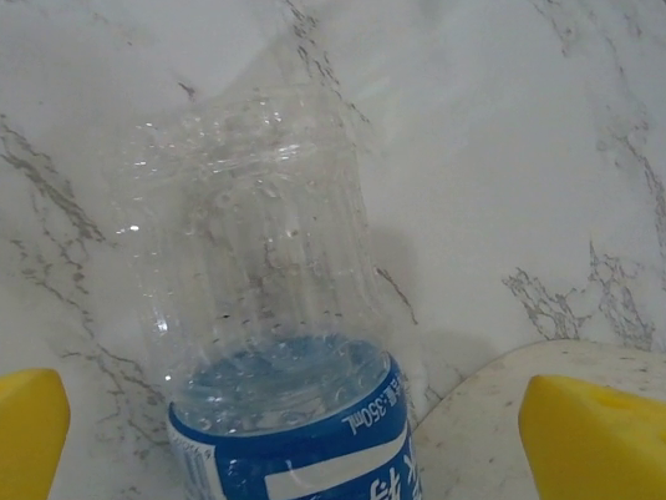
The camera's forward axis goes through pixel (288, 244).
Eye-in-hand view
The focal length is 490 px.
from the fingertips to the blue label, what's the x, y, z offset in centimeters? axes are x right, y down, z forward.
Answer: [0.9, 2.2, 1.1]
From the gripper's fingertips, what is the position of the bottle, in centimeters? Axes: x right, y down, z forward.
Answer: [-1.7, -4.6, 6.5]
